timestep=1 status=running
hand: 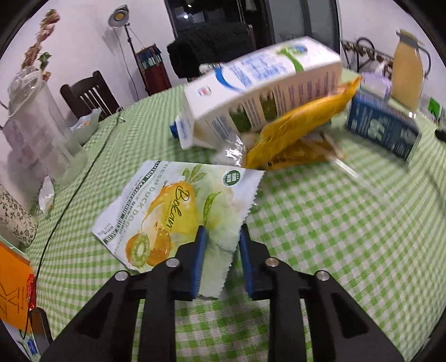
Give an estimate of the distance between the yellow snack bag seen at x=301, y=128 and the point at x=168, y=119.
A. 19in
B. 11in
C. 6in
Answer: B
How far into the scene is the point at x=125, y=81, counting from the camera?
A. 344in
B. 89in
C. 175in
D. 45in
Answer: D
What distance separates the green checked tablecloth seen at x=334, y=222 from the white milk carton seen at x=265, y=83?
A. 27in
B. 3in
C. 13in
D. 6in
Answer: D
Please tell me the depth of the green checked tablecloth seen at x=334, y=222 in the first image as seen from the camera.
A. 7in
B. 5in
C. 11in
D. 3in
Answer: B
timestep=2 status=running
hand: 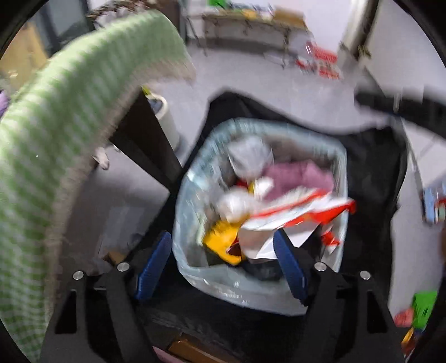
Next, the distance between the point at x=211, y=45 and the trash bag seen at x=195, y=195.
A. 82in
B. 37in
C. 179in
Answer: A
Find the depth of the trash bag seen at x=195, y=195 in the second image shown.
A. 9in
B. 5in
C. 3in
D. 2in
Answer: A
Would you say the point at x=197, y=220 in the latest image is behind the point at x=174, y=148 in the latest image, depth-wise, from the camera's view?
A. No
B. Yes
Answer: A
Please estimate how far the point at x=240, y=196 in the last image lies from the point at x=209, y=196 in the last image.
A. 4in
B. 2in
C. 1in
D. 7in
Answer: B
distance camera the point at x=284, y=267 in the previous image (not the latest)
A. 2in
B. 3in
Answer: B
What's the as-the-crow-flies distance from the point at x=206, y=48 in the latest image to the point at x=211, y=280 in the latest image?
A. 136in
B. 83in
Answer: B
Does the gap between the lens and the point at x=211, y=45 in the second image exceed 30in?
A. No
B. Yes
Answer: B
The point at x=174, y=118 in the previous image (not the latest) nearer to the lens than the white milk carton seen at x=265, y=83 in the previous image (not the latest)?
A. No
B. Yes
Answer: A
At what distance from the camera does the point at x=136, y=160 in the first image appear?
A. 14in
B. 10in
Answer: B
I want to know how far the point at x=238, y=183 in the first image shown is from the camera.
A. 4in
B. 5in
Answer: B
